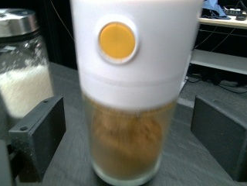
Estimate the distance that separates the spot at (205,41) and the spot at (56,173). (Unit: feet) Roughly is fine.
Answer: 7 feet
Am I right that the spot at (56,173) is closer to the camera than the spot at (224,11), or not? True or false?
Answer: True
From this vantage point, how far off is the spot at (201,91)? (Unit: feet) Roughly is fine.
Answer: 6 feet
